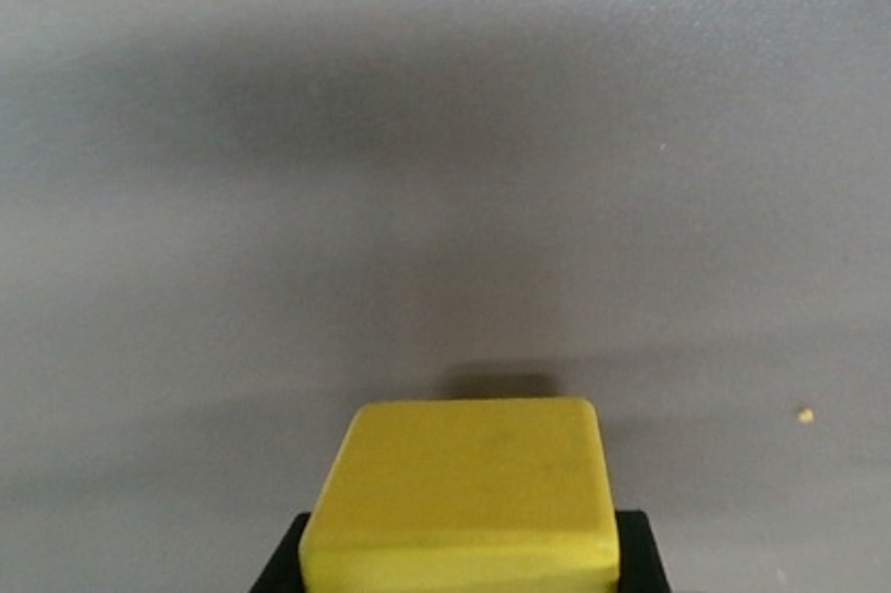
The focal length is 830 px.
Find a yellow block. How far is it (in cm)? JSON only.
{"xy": [461, 551], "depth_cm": 12.4}
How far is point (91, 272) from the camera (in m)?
0.182
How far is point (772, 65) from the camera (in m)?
0.168
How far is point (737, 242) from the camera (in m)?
0.179
